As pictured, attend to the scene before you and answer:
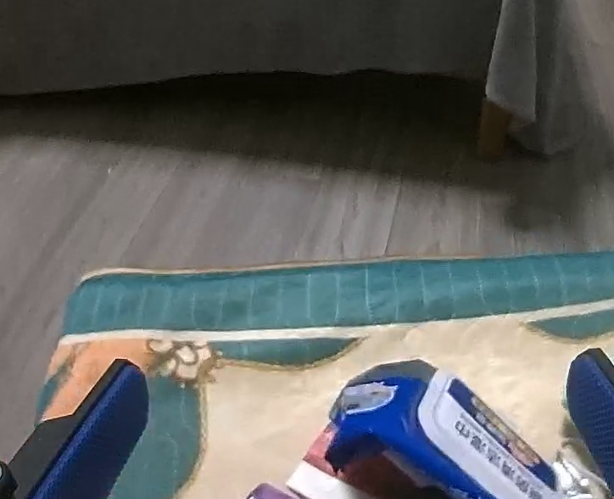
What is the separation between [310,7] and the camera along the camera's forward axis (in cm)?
65.4

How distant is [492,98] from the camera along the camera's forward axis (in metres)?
0.592

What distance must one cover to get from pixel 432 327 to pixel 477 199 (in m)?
0.444

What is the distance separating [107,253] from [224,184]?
204mm

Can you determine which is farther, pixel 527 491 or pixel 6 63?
pixel 6 63

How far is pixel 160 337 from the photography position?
1.080 ft

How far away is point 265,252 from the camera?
0.685 m

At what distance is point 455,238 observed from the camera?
668 millimetres

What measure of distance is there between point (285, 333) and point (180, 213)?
470 millimetres

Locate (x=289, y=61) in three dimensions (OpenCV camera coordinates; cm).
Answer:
(-2.9, -27.3, 72.9)

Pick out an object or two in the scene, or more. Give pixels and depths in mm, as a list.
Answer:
- patterned rug [276,300]: 339 mm

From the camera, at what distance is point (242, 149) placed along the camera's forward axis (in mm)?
830

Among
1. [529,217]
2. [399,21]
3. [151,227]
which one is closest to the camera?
[399,21]

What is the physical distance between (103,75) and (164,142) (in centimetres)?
17.9

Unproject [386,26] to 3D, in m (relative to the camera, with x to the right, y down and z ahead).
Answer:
(0.101, -0.294, 0.641)

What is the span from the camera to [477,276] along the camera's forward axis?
1.087ft

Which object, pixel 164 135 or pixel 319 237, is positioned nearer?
pixel 319 237

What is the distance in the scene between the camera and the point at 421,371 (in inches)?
9.44
